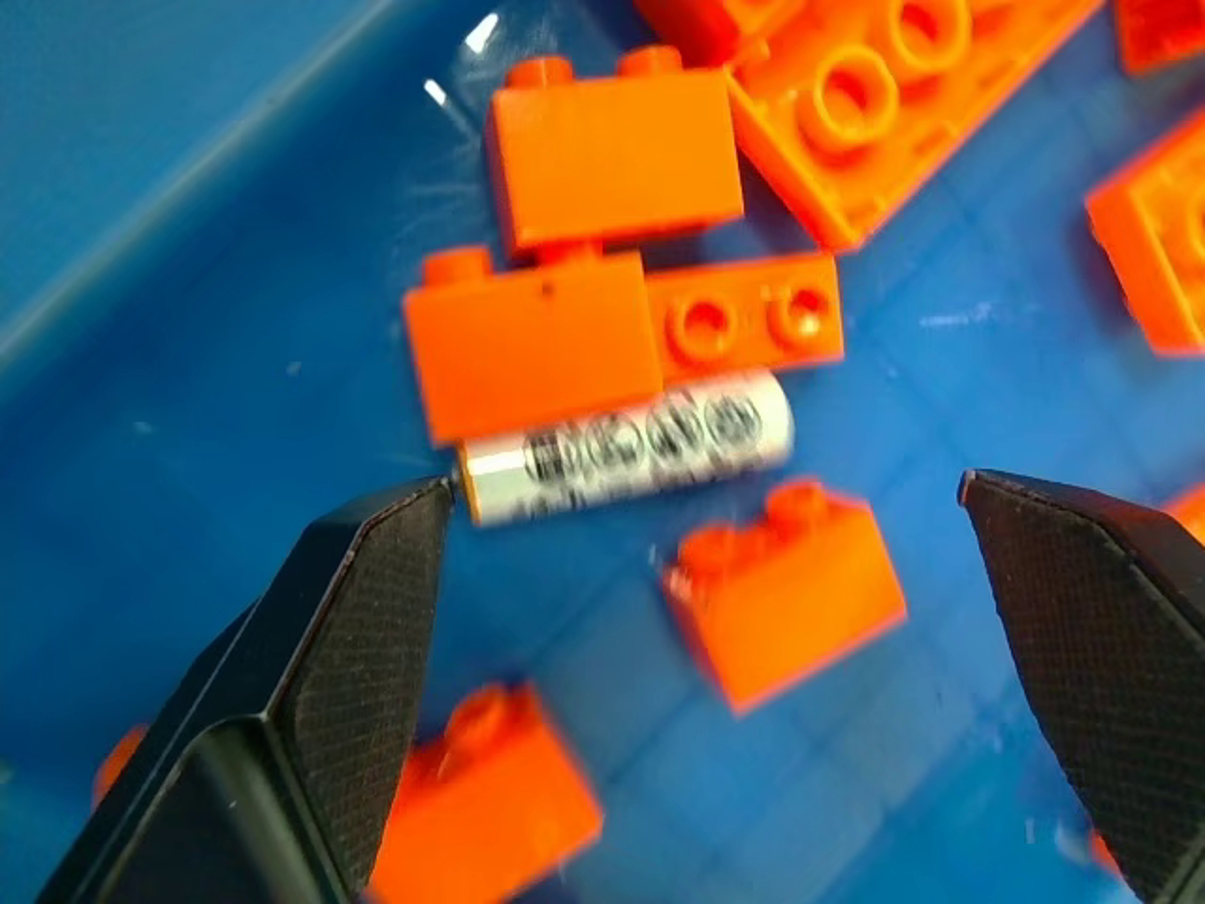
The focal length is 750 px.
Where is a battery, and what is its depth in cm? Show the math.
Position in the image: (708, 432)
Edge pixels: (463, 487), (789, 412)
Apparent span = sqrt((789 - 463)**2 + (487 - 412)**2) = 335 px
True span ~ 4.8 cm
Depth = focal length * true span / apparent span = 750 * 4.8 / 335 = 10.7 cm
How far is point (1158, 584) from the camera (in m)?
0.066
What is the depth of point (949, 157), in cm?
12.6
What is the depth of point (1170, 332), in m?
0.127
